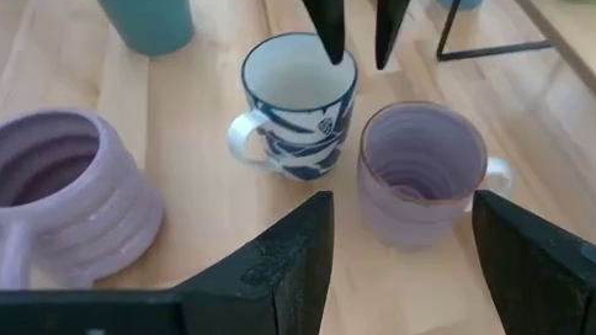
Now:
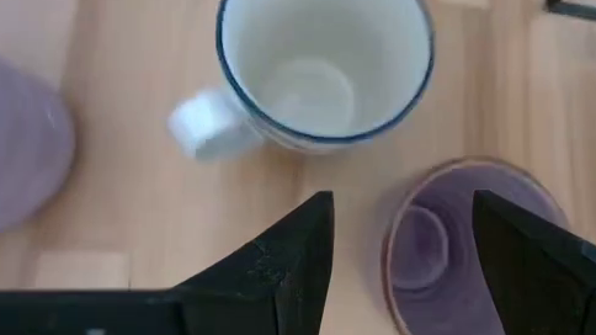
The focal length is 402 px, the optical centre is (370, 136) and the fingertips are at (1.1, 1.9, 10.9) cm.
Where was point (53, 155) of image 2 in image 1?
[148, 216]
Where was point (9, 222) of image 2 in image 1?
[122, 266]
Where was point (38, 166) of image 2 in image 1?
[141, 223]
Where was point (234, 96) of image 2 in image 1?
[260, 113]
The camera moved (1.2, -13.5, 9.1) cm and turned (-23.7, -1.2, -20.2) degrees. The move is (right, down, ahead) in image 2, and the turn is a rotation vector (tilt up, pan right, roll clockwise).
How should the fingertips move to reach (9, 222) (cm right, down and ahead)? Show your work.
In image 1: (122, 266)
Lens distortion: small
Without the rotation = (122, 266) rotated by (23.7, 1.2, 20.2) degrees = (134, 8)
Shift in y = 8 − 222 = -214 px
Pixels from centre = 8 − 136 = -128 px
Depth = (focal length × move down − pixels from centre × move ahead) ÷ shift = (402 × (-13.5) − (-128) × 9.1) ÷ (-214) = (-5427 − (-1164.8)) ÷ (-214) = -4262.2 ÷ (-214) = 19.9 cm
Right of the camera ≈ -18.1 cm
Down from the camera ≈ 4.3 cm
From the fingertips = (right, down, depth) − fingertips = (-18.1, 4.3, 19.9) − (1.1, 1.9, 10.9) = (-19.2, 2.4, 9.0) cm
Between the fingers? no
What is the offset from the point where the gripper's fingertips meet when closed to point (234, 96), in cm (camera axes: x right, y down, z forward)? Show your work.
In image 1: (260, 113)
Lens distortion: small
Without the rotation = (260, 113) rotated by (23.7, 1.2, 20.2) degrees = (303, -107)
Shift in y = -107 − 96 = -203 px
Pixels from centre = -107 − 136 = -243 px
Depth = (focal length × move down − pixels from centre × move ahead) ÷ shift = (402 × (-13.5) − (-243) × 9.1) ÷ (-203) = (-5427 − (-2211.3)) ÷ (-203) = -3215.7 ÷ (-203) = 15.8 cm
Right of the camera = (x − centre x) × depth ÷ focal length = (234 − 370) × 15.8 ÷ 402 = -5.3 cm
Down from the camera = (y − centre y) × depth ÷ focal length = (96 − 136) × 15.8 ÷ 402 = -1.6 cm
From the fingertips = (right, down, depth) − fingertips = (-5.3, -1.6, 15.8) − (1.1, 1.9, 10.9) = (-6.4, -3.5, 4.9) cm
Between the fingers? no
